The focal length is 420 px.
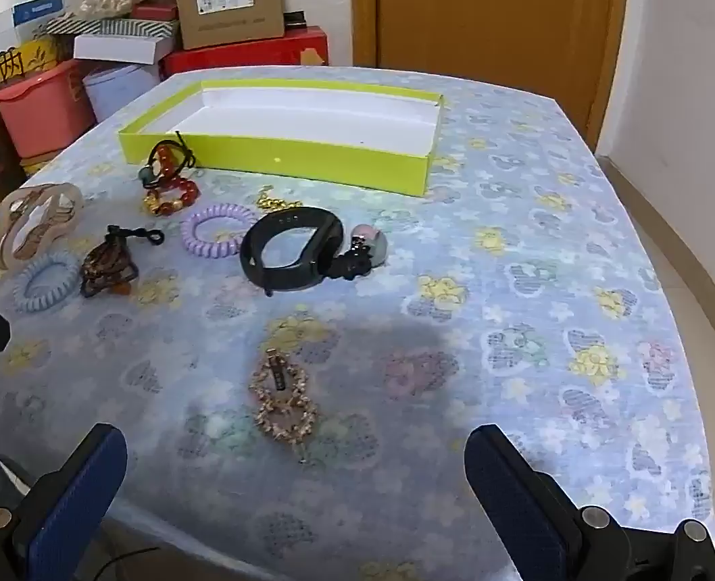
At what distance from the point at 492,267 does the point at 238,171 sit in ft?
0.694

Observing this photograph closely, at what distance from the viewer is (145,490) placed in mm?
139

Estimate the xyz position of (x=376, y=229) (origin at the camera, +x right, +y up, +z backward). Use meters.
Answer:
(0.012, 0.036, -0.245)

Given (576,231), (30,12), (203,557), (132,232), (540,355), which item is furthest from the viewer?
(30,12)

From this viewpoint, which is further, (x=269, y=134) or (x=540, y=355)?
(x=269, y=134)

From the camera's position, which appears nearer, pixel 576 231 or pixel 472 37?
pixel 576 231

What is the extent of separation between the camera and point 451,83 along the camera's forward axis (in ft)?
1.683

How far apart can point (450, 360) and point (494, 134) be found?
0.296 m

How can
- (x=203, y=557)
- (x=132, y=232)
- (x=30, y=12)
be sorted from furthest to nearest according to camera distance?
(x=30, y=12) → (x=132, y=232) → (x=203, y=557)

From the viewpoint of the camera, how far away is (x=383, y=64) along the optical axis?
1048mm

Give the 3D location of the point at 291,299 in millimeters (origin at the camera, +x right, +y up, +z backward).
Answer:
(-35, -5, -221)

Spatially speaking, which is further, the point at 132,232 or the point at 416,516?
the point at 132,232

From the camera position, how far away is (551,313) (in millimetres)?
222

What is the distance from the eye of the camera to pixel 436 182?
314 millimetres

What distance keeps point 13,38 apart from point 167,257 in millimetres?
932

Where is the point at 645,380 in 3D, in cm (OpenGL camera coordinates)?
(16.5, -4.7, -19.0)

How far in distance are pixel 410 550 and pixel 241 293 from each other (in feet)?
0.514

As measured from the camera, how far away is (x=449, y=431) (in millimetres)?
170

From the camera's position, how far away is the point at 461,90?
0.492 m

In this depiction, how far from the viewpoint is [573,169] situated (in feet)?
1.166

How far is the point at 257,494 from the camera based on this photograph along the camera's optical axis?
145 millimetres

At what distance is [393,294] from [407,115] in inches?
9.83

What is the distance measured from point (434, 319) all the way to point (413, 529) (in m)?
0.109
